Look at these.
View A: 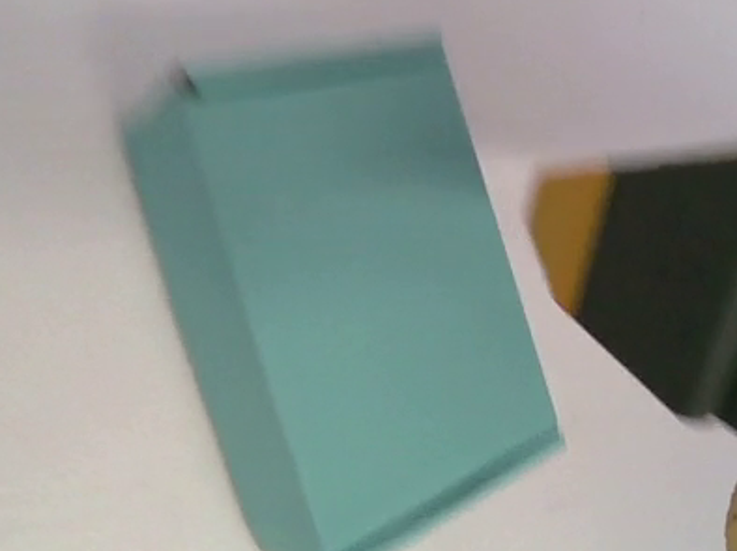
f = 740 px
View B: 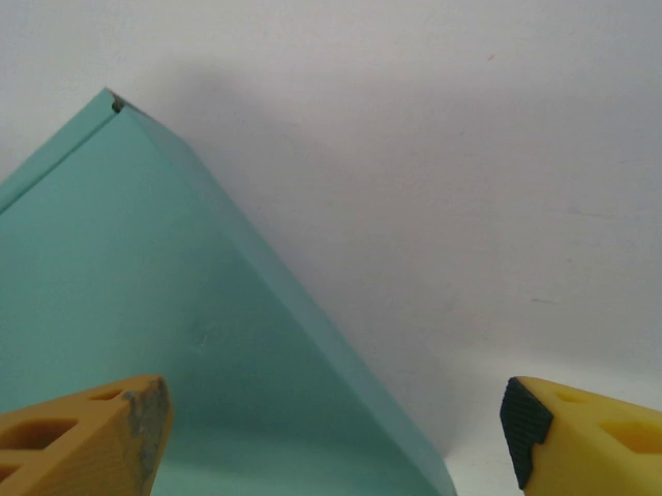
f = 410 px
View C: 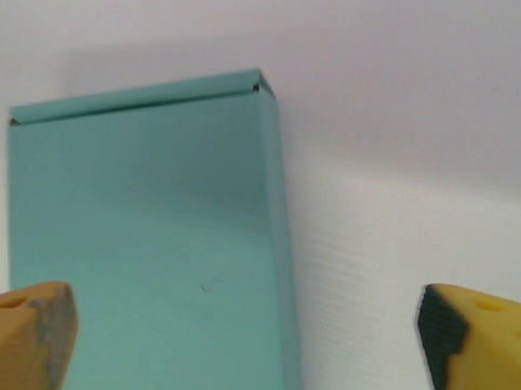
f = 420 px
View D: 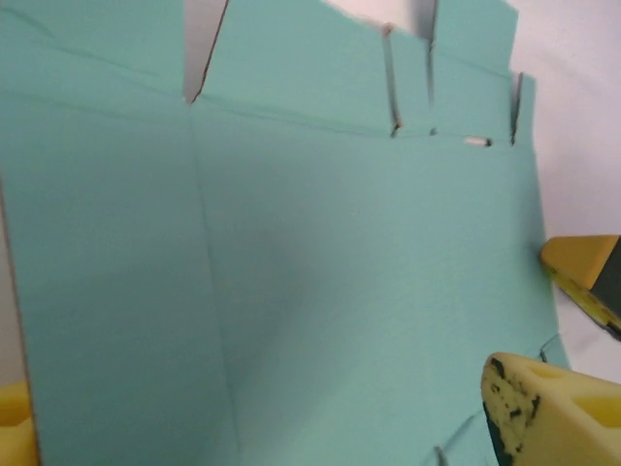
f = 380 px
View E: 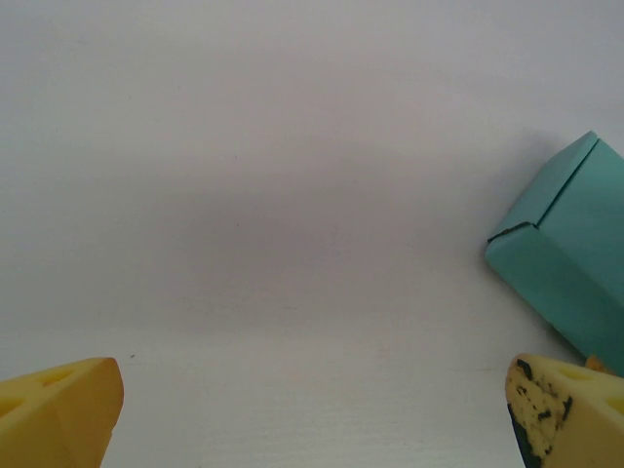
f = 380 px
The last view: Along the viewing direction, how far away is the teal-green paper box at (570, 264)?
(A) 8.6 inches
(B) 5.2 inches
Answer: A
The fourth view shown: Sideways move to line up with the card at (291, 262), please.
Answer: 0.3 inches to the left
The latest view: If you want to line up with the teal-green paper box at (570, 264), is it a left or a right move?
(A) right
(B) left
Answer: A
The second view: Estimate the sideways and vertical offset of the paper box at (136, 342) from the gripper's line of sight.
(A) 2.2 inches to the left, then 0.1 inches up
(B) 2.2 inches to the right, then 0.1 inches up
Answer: A
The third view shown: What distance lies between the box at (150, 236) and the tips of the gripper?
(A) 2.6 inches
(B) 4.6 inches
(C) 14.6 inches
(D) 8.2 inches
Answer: A
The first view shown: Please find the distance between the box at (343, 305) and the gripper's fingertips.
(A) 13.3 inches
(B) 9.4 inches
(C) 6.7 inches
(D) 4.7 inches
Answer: D
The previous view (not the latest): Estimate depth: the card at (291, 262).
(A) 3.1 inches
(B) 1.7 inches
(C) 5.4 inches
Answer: C
